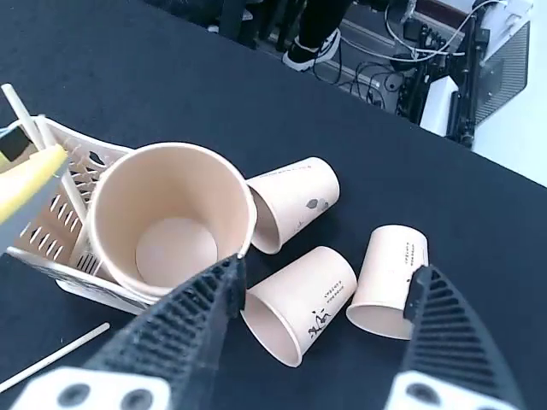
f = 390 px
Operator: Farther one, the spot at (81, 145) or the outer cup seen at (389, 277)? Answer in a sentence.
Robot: The outer cup seen at (389, 277) lies farther out.
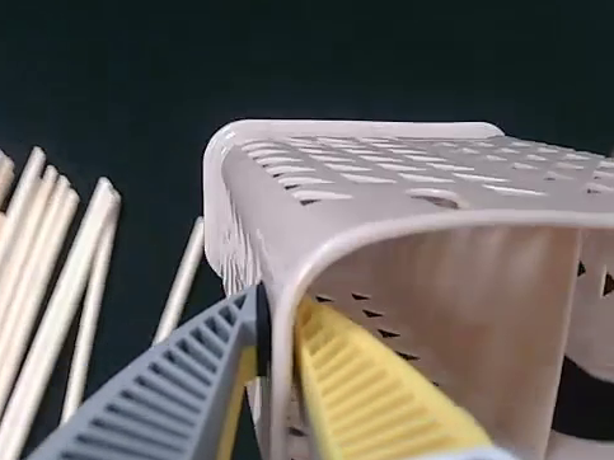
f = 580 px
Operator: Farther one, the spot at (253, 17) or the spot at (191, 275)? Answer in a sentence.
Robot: The spot at (253, 17) lies farther out.
